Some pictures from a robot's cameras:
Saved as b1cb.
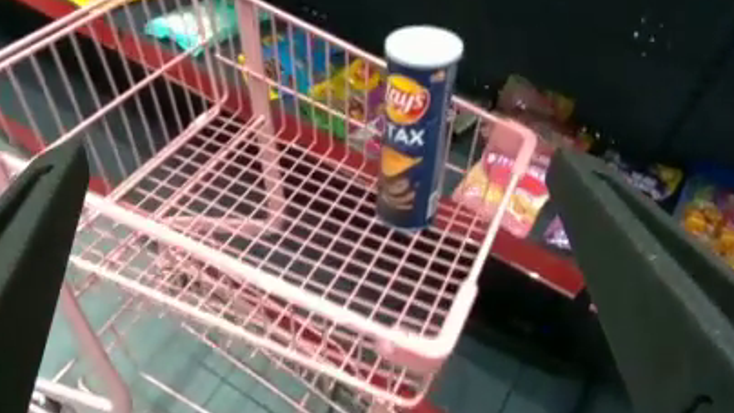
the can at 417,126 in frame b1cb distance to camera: 22 in.
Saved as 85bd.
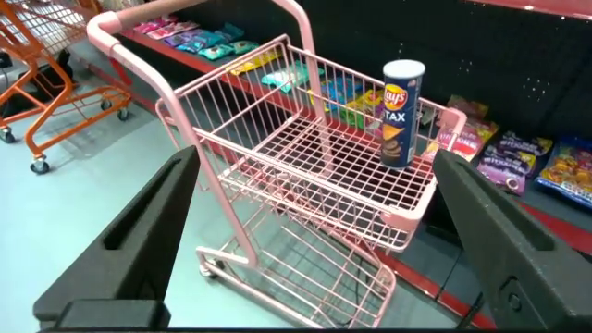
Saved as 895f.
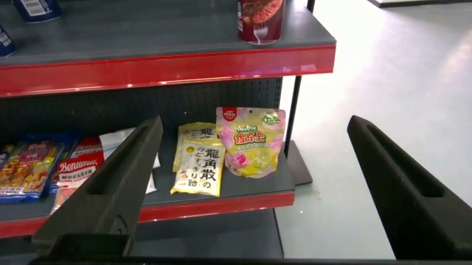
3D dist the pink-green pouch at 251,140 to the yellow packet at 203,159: 7 in.
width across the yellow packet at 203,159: 5 in.
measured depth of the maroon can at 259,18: 13 in.
